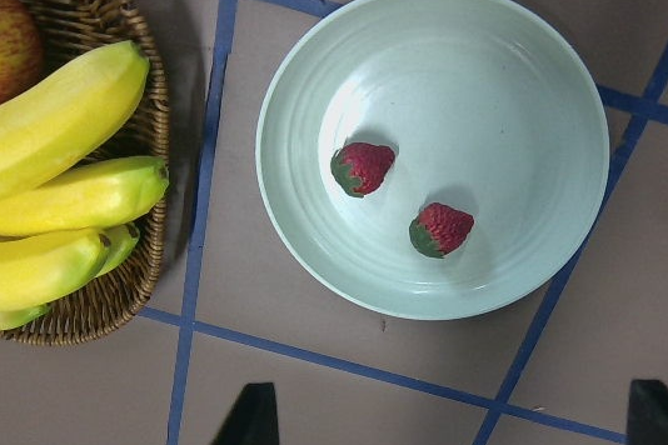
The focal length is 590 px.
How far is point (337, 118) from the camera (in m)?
0.335
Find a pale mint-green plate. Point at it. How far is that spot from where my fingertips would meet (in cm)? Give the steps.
Where the fingertips would meet: pixel (451, 392), depth ≈ 15.9 cm
Pale mint-green plate: pixel (447, 74), depth ≈ 32.2 cm
Forward = object depth - fingertip depth = 32.2 - 15.9 = 16.3 cm
Right of the fingertips ≈ 0.9 cm
Down from the fingertips ≈ -13.5 cm
Distance = √(forward² + right² + down²) = √(16.3² + 0.9² + (-13.5)²) = 21.2 cm
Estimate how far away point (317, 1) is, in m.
0.313
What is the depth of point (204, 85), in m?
0.339
